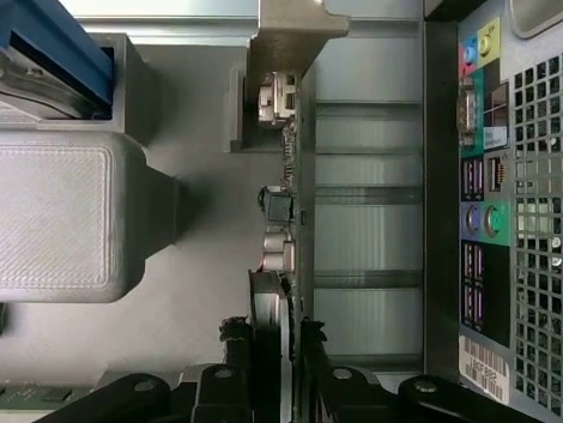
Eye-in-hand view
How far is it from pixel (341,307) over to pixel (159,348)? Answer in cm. roughly 8.7 cm
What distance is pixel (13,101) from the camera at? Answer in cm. roughly 14.0 cm
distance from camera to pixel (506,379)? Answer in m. roughly 0.181 m
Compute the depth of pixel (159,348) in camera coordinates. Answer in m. roughly 0.214 m
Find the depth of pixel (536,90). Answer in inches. roughly 6.3 in
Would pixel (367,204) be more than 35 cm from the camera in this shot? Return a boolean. false
